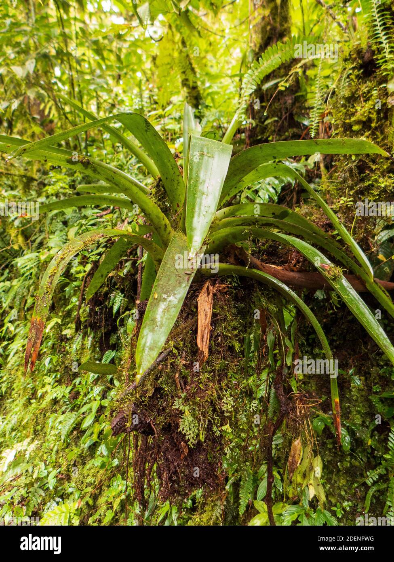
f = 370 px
Could you work out the distance between the brown debris at (294, 457) and the fern at (265, 68)? Round it.
Answer:
approximately 81 cm
What depth does the camera see the brown debris at (294, 457) at? Round it.
Answer:
approximately 68 cm
For this image, determine the depth of the long strap-shaped leaf at (304, 311). Round it.
Answer:
approximately 64 cm
Estimate depth: the curled dry leaf at (204, 320). Round it.
Answer:
approximately 60 cm
Measure how much further back the fern at (265, 68) is relative to the point at (181, 381). Round it.
Answer:
approximately 18 cm
Checking: how far is the point at (332, 455) from my camera right now? Round it.
Answer:
approximately 82 cm
